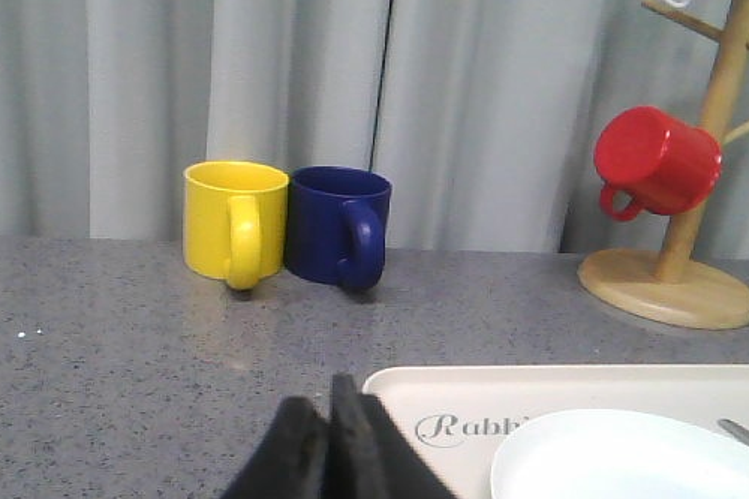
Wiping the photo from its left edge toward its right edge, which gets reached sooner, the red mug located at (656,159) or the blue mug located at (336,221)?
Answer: the blue mug
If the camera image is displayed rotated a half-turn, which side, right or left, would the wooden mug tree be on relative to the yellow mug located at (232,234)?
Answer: left
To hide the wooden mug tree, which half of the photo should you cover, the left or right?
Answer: right
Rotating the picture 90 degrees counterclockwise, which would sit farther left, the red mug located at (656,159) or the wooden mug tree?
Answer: the red mug
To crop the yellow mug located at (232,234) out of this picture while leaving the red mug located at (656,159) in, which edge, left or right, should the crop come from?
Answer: left
